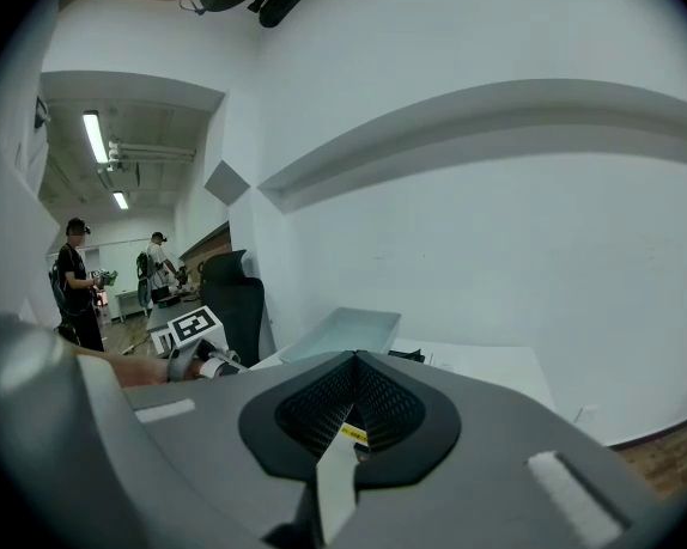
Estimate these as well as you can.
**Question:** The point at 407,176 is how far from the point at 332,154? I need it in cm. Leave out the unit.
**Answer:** 31.2

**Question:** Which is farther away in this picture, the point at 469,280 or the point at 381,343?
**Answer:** point at 469,280

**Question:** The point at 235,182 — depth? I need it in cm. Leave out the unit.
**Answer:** 83.9

